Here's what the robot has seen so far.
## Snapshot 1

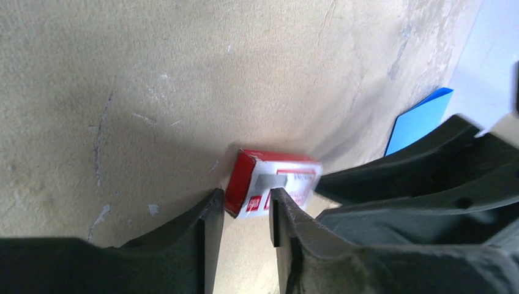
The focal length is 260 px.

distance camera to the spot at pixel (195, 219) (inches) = 3.7
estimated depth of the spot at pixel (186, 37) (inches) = 4.0
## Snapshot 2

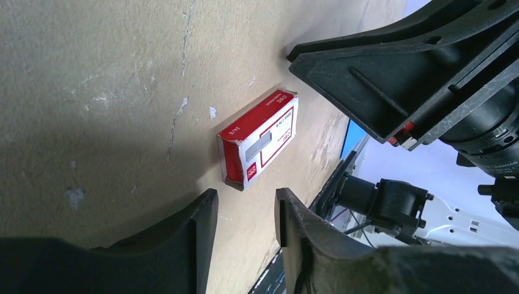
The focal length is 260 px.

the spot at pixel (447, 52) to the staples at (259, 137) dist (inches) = 4.6
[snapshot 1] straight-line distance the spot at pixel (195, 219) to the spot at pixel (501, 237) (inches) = 6.5
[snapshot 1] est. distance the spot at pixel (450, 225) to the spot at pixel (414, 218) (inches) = 0.9
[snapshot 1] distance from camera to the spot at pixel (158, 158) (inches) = 4.4
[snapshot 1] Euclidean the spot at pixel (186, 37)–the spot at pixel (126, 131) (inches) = 1.7
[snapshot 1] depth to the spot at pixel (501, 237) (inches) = 5.6
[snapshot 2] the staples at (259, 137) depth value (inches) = 6.3
